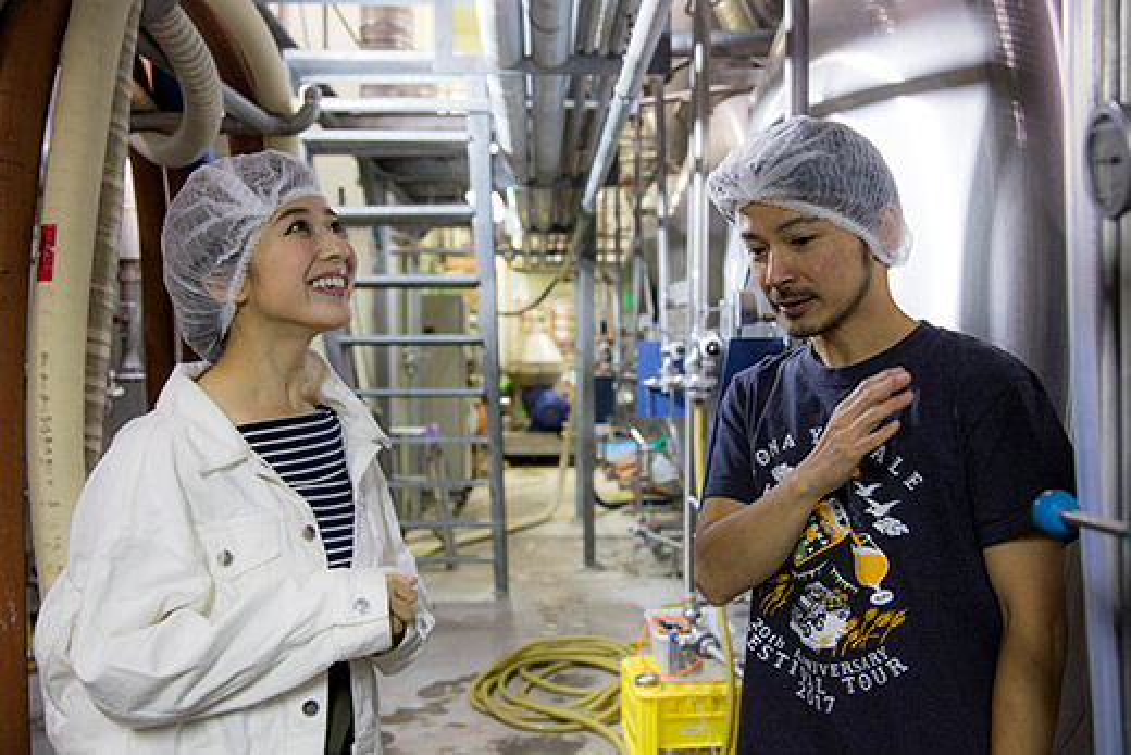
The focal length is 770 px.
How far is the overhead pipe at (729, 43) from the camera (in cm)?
236.5
